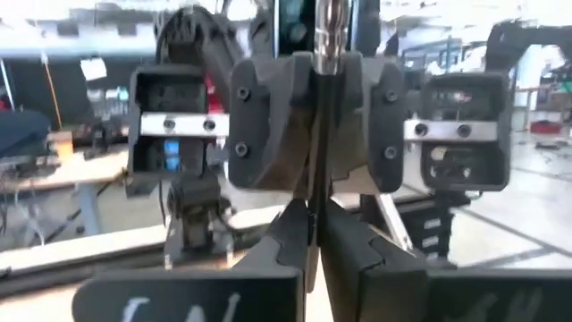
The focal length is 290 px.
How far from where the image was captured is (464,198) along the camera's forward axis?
708 millimetres

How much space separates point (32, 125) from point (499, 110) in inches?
134.06

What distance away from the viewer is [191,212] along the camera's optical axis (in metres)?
0.518

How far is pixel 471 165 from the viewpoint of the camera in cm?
13.8

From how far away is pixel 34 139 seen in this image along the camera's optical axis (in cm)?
250.4

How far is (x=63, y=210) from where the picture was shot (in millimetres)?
2427

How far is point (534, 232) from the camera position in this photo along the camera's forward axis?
7.272 ft

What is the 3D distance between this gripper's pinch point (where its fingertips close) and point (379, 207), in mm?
528

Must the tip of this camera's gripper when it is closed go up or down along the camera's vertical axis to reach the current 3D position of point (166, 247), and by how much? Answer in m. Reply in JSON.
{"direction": "down", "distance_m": 0.136}

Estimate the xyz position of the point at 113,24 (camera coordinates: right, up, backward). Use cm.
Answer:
(-229.8, 182.1, -375.4)

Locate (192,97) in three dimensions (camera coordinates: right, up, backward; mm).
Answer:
(-50, 35, -150)

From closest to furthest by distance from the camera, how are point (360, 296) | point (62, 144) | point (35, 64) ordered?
point (360, 296) → point (62, 144) → point (35, 64)

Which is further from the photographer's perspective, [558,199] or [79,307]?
[558,199]

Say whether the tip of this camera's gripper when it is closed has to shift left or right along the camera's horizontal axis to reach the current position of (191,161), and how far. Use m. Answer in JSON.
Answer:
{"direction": "left", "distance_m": 0.059}

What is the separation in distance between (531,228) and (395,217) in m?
2.443

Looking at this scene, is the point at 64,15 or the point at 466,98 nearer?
the point at 466,98

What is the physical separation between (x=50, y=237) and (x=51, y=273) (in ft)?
7.085

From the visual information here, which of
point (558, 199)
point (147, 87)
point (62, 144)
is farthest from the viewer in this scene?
point (558, 199)

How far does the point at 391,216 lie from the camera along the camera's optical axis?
1.878 feet

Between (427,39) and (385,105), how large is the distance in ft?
16.611

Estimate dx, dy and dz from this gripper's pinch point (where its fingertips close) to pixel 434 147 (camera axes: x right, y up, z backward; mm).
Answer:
(62, 27, -32)

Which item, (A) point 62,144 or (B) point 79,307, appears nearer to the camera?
(B) point 79,307

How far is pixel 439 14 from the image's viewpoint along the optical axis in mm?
4197

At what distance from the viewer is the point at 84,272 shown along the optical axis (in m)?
0.488

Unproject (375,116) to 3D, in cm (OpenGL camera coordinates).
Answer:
(3.6, 1.9, -12.0)

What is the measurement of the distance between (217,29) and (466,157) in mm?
318

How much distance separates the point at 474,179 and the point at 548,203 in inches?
139.87
